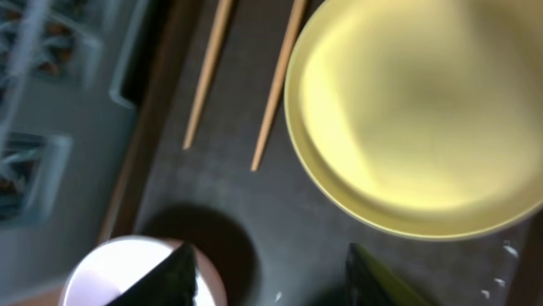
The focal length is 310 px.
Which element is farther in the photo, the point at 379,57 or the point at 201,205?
the point at 201,205

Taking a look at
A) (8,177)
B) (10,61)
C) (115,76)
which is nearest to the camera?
(8,177)

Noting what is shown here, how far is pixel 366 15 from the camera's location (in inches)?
8.70

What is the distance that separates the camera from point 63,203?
0.218 m

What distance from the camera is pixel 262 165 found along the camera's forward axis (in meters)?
0.237

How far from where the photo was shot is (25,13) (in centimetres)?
27.4

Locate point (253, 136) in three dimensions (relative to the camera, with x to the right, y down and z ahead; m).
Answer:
(-0.014, -0.012, 0.239)

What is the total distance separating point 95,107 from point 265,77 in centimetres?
12.5

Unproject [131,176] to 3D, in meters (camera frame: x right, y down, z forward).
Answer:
(-0.115, 0.020, 0.252)

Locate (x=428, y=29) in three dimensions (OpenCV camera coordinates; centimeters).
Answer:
(10.9, -8.6, 21.5)

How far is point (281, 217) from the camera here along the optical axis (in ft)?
0.762

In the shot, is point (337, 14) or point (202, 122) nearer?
point (337, 14)

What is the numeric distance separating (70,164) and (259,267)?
0.508ft

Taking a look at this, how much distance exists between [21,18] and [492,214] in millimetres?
408

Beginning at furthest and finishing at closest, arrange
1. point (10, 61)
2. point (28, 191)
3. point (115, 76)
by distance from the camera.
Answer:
point (10, 61)
point (115, 76)
point (28, 191)

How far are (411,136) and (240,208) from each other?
135 millimetres

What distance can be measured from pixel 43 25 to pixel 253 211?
17.6 centimetres

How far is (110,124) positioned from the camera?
0.768 ft

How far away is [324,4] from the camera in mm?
216

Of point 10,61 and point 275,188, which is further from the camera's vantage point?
point 10,61

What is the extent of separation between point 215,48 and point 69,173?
142 millimetres

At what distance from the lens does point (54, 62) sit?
0.608 ft

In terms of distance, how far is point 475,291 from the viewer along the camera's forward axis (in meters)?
0.205
